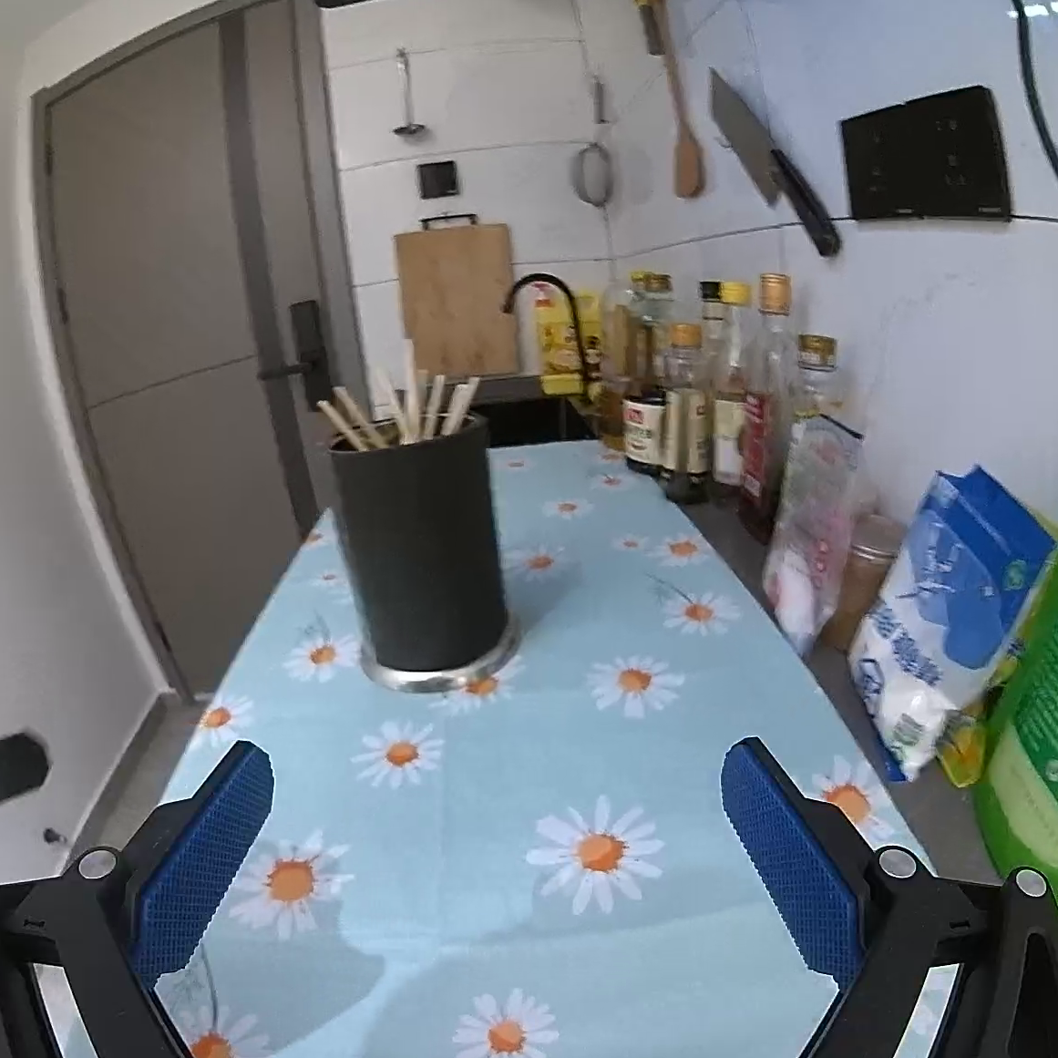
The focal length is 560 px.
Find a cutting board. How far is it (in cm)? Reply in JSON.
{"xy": [453, 272], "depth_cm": 111.9}
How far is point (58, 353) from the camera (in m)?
1.149
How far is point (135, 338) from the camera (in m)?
1.176
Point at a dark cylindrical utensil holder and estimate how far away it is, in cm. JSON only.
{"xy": [417, 522], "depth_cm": 32.4}
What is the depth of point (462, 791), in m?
0.294
